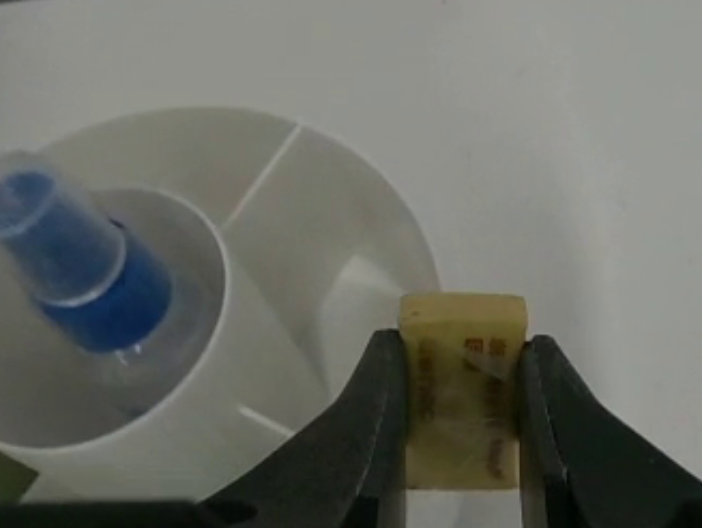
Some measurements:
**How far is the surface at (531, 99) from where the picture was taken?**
335 mm

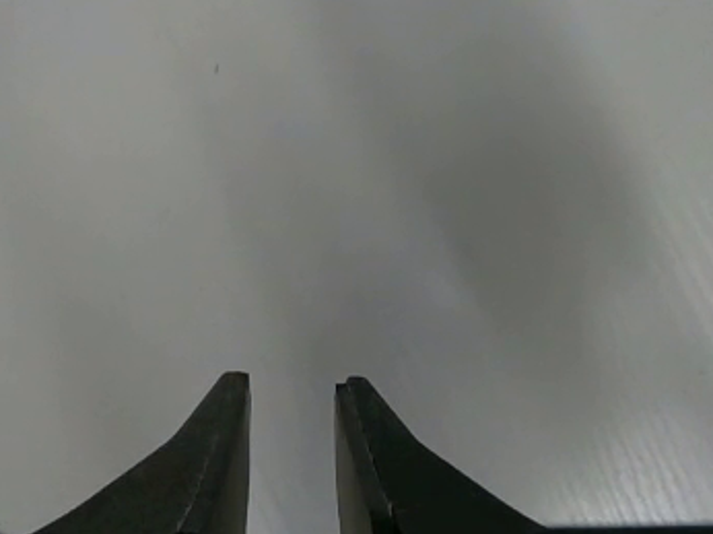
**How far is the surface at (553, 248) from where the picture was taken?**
225 mm

